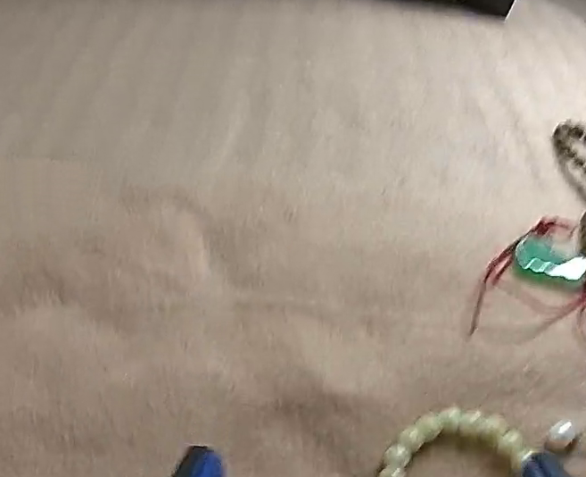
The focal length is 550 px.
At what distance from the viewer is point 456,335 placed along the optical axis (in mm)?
183

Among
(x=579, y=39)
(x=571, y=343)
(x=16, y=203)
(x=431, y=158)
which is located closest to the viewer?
(x=571, y=343)

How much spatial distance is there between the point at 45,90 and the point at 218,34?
9.9cm

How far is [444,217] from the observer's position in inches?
8.54

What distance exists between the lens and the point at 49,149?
0.230m

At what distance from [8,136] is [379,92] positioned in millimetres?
182

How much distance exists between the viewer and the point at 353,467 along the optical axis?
15.4 centimetres

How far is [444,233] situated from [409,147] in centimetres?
5.0

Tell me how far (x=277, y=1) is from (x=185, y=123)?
5.13 inches

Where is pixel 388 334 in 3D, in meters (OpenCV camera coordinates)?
(0.032, 0.032, 0.182)

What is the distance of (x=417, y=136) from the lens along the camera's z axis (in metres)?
0.248

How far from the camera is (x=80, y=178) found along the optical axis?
0.721ft

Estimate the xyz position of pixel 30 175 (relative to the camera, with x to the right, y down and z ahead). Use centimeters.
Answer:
(-11.5, -3.0, 22.0)

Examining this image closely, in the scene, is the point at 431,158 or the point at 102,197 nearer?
the point at 102,197

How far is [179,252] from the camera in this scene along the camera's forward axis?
0.199 metres

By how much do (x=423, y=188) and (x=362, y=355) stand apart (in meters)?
0.084

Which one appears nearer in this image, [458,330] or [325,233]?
[458,330]

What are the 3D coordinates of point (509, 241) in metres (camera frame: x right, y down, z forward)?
(0.088, 0.000, 0.212)

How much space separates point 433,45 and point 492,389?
8.42 inches

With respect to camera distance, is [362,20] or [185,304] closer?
[185,304]

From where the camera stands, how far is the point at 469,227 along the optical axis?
0.215 metres

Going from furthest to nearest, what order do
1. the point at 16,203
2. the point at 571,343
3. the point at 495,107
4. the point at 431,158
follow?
the point at 495,107, the point at 431,158, the point at 16,203, the point at 571,343

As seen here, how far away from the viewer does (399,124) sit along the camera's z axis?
0.828 feet
